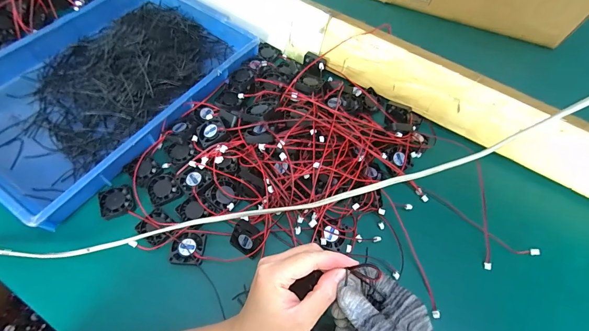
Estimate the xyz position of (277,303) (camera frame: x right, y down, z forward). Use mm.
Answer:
(-14, 112, 251)

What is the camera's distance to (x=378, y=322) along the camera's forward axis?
0.237 meters

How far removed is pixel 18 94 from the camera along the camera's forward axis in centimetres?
48.8

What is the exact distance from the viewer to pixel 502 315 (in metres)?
0.405

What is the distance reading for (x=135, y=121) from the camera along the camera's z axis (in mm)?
469

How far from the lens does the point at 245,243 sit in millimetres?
381

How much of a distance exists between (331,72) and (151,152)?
331mm

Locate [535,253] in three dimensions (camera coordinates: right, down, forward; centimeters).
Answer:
(32.0, 11.8, 40.8)

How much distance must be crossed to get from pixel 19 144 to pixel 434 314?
1.984ft

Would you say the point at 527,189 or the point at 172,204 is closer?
the point at 172,204

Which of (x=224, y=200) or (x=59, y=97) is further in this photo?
(x=59, y=97)

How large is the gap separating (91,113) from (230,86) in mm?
214

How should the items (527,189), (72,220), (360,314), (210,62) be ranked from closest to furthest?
(360,314)
(72,220)
(527,189)
(210,62)

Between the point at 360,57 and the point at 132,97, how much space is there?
0.369 meters

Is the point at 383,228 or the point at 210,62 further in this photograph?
the point at 210,62

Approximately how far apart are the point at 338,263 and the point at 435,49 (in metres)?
0.680

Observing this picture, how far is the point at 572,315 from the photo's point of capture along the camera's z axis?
401 millimetres

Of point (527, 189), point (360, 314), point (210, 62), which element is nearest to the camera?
point (360, 314)

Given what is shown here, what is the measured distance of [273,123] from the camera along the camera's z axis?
16.55 inches

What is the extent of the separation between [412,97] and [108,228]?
492 mm

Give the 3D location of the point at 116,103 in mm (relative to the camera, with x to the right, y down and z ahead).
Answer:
(-274, -95, 474)

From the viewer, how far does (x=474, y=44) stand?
2.375 feet

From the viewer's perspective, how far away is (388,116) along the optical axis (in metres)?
0.509
